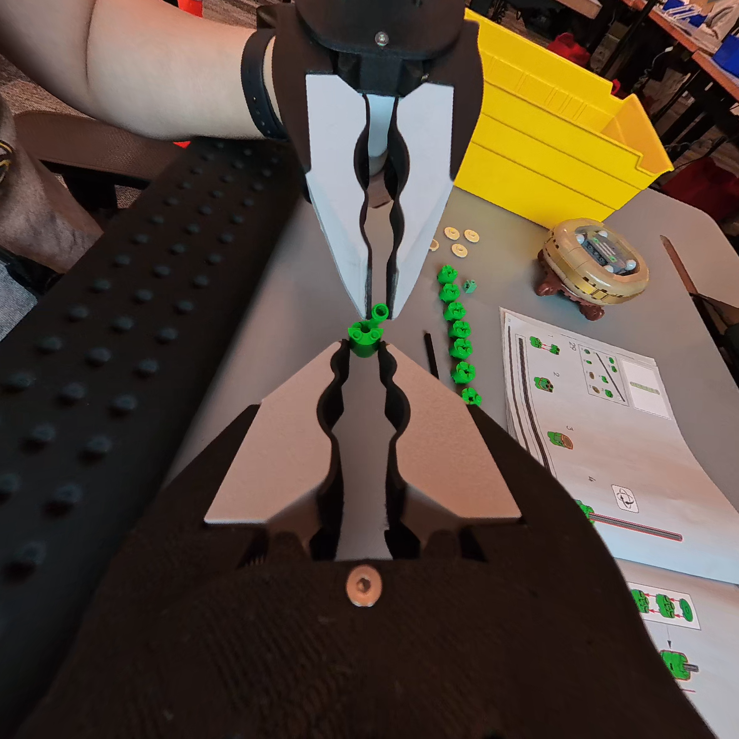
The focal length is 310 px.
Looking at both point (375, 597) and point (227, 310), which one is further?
point (227, 310)

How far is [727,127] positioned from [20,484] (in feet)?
9.526

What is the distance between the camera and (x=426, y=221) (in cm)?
13.3

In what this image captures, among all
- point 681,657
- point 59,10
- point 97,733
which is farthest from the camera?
point 59,10

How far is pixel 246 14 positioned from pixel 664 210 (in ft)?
9.819

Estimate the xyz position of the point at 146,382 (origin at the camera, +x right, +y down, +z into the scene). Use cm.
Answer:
(-11.6, 0.6, 16.1)

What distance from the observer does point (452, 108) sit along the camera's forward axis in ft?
0.443

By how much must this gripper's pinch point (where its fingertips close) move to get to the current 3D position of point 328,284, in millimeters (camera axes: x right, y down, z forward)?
(-32, -56, 100)

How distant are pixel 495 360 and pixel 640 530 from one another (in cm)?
14.6

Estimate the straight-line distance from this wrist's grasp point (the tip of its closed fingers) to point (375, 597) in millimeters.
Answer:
114

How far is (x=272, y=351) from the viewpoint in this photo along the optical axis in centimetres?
21.2

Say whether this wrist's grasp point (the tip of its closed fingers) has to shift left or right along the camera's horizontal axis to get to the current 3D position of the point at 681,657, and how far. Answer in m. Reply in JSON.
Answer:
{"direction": "right", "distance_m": 0.187}

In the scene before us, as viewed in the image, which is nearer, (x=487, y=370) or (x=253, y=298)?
(x=253, y=298)

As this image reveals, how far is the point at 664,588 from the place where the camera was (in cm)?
20.1

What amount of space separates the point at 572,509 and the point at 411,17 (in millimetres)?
190

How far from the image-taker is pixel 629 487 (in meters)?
0.218

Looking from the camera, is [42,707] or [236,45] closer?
[42,707]

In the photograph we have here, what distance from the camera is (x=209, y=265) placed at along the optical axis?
20.5 cm

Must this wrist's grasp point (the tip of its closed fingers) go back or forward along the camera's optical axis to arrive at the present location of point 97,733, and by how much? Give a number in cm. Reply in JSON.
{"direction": "back", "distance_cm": 11.6}

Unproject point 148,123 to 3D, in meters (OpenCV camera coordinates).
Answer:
(-0.187, -0.209, 0.263)

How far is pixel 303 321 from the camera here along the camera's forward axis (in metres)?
0.230

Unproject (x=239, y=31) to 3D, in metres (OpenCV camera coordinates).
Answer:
(-0.093, -0.240, 0.220)

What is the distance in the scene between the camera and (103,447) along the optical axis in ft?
0.468

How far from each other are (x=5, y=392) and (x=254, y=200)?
0.633 feet

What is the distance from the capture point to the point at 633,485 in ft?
0.723

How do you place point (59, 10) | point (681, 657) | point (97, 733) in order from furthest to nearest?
point (59, 10) > point (681, 657) > point (97, 733)

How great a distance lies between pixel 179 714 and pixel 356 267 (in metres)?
0.129
